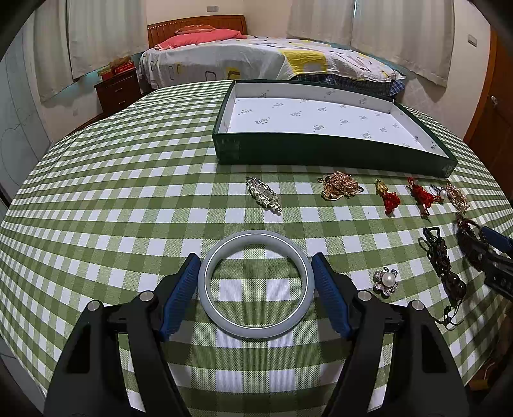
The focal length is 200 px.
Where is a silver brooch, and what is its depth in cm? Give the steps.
Location: (264, 194)
Opposite edges: (256, 202), (271, 188)
Size in the image = sqrt((271 - 256)^2 + (202 - 188)^2) = 21 px
True size: about 1.7 cm
Distance = focal length * true size / size in the image = 200 * 1.7 / 21 = 16.2 cm
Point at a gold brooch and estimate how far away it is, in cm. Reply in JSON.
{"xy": [340, 185], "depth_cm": 16.4}
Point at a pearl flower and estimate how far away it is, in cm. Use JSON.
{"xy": [386, 281], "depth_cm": 10.8}
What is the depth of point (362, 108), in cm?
31.9
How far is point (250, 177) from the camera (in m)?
0.180
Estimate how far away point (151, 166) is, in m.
0.194
